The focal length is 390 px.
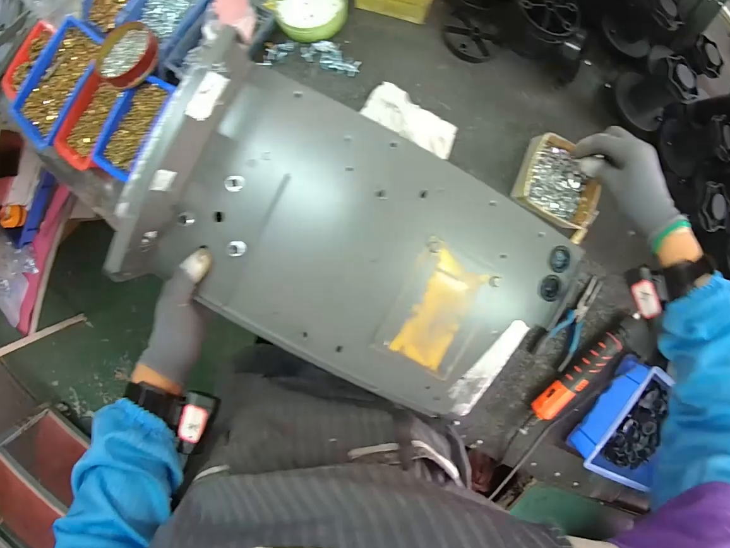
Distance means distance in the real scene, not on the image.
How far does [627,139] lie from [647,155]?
0.093 feet

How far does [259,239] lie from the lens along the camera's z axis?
0.38 meters

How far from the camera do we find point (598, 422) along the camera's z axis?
537 millimetres

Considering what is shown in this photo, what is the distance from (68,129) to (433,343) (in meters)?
0.61

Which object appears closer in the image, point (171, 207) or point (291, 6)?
point (171, 207)

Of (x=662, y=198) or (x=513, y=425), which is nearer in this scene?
(x=662, y=198)

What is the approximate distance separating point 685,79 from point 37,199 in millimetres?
1530

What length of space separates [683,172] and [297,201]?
60.8 centimetres

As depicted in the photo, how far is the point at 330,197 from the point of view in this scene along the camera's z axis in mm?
372

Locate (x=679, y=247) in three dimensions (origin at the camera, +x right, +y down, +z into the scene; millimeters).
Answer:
(312, -23, 291)

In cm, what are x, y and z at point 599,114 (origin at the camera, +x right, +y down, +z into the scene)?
(38.3, -25.9, 51.3)

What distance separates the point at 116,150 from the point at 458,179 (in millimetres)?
473

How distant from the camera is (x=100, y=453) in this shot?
0.26 metres

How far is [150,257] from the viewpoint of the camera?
36.6 cm

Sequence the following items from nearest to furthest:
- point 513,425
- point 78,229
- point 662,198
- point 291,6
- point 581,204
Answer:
point 662,198
point 291,6
point 581,204
point 513,425
point 78,229

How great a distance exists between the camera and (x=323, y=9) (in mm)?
453

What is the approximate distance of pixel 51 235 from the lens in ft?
2.86

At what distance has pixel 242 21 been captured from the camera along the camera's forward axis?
1.410 feet

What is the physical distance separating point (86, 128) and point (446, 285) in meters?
0.58

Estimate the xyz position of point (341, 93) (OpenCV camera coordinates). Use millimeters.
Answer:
(-34, -247, 493)

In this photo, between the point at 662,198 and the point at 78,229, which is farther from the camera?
the point at 78,229

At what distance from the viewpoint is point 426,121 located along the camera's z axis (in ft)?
1.61

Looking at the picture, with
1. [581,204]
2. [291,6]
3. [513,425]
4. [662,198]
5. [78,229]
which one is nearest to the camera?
[662,198]
